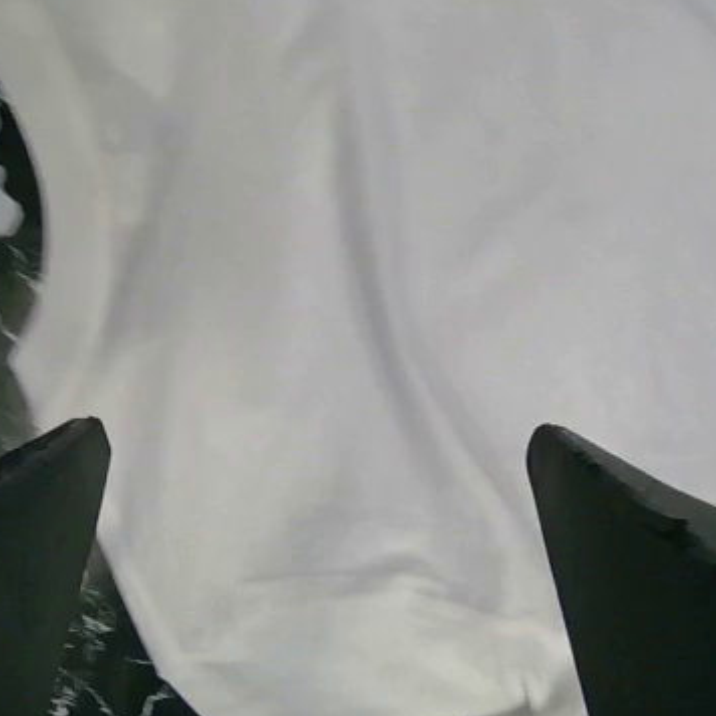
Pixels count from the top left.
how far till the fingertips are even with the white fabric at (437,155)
210 millimeters
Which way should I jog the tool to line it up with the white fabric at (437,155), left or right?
right
